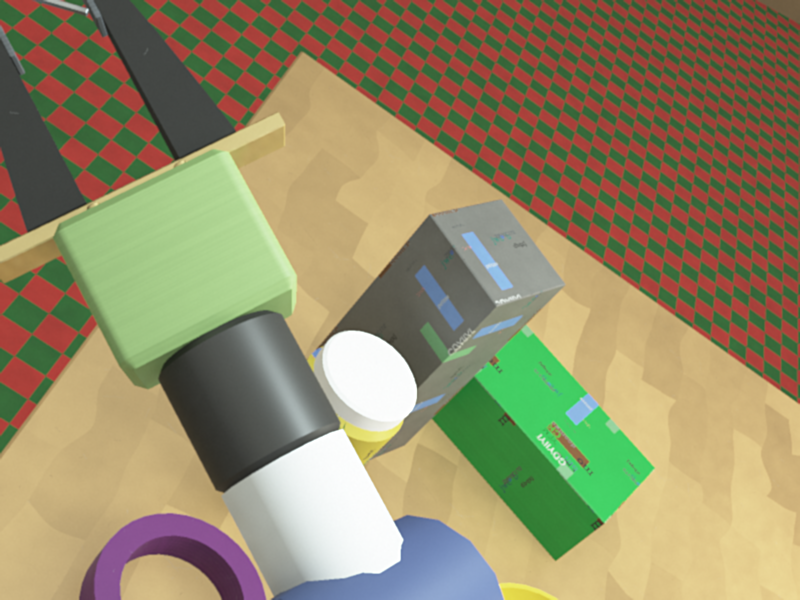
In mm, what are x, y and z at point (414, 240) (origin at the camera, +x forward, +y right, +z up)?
(755, 9, 37)

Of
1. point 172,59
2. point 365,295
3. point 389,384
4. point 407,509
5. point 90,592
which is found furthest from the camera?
point 407,509

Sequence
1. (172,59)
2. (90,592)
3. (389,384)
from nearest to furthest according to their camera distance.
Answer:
1. (172,59)
2. (90,592)
3. (389,384)

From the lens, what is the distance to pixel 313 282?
954mm

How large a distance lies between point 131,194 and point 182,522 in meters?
0.340

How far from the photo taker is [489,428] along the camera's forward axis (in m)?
0.901

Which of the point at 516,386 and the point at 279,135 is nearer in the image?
the point at 279,135

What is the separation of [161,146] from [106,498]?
4.300ft

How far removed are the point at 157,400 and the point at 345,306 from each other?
20.4 cm

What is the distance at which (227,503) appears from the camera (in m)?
0.428

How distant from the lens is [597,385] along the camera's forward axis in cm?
107.1

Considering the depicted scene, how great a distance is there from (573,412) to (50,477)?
1.299 ft

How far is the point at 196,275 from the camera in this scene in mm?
425

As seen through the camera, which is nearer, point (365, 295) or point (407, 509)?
point (365, 295)

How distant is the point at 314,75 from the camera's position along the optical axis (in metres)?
1.130

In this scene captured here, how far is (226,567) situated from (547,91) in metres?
2.218

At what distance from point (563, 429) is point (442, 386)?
0.141 meters

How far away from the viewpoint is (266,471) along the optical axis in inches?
16.33

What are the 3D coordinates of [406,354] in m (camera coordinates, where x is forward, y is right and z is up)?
(0.778, 0.004, -0.035)

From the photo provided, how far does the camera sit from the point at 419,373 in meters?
0.773

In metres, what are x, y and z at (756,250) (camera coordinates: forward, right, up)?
(2.877, 0.837, 0.116)

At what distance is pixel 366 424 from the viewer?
2.308ft
